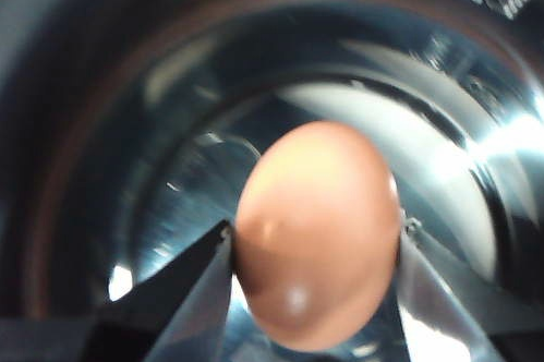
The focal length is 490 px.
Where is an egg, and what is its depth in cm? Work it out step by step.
Position in the image: (316, 239)
Edge pixels: (307, 350), (326, 121)
Size in the image = √((326 − 307)² + (350 − 121)²) = 230 px
Actual size ≈ 5.6 cm
Depth = focal length × actual size ÷ size in the image = 490 × 5.6 ÷ 230 = 11.9 cm
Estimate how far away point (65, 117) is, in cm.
16.8
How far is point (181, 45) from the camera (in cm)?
18.0
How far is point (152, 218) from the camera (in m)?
0.203
